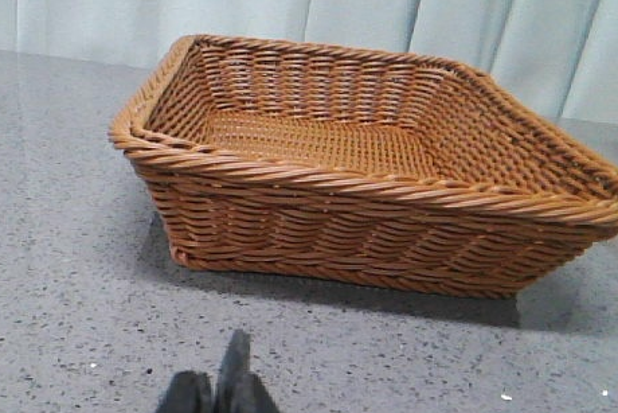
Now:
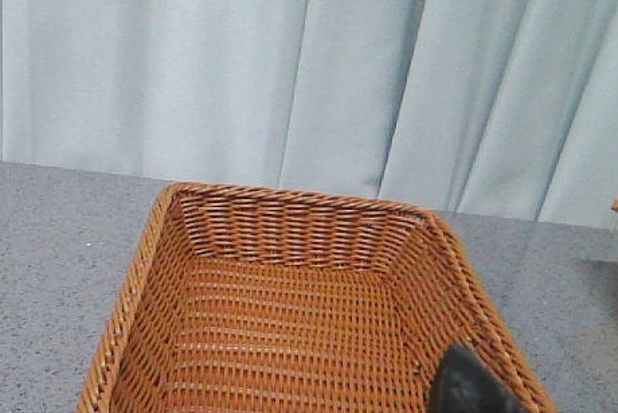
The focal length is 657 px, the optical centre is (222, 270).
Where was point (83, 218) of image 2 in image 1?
[100, 89]
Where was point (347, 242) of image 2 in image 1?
[373, 98]
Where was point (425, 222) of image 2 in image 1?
[454, 70]
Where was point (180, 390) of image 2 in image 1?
hidden
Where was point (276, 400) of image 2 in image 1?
hidden
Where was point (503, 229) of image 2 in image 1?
hidden
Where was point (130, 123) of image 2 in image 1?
[147, 10]
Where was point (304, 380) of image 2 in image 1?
hidden
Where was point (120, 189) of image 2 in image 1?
[135, 75]
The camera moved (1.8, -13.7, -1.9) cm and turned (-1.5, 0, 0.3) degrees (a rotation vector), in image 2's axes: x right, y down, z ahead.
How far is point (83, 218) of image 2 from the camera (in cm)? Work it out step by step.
Match in image 1: (100, 89)
Lens distortion: small
Without the rotation = (100, 89) rotated by (1.5, 0, -0.3) degrees = (98, 71)
Disparity in y = 71 − 218 = -147 px
Pixels from centre = 71 − 270 = -199 px
Depth = (focal length × move down − pixels from centre × move ahead) / disparity = (657 × (-13.7) − (-199) × (-1.9)) / (-147) = (-9000.9 − 378.1) / (-147) = -9379 / (-147) = 63.8 cm
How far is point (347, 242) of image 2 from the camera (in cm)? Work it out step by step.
Match in image 1: (373, 98)
Lens distortion: small
Without the rotation = (373, 98) rotated by (1.5, 0, -0.3) degrees = (373, 79)
Disparity in y = 79 − 242 = -163 px
Pixels from centre = 79 − 270 = -191 px
Depth = (focal length × move down − pixels from centre × move ahead) / disparity = (657 × (-13.7) − (-191) × (-1.9)) / (-163) = (-9000.9 − 362.9) / (-163) = -9363.8 / (-163) = 57.4 cm
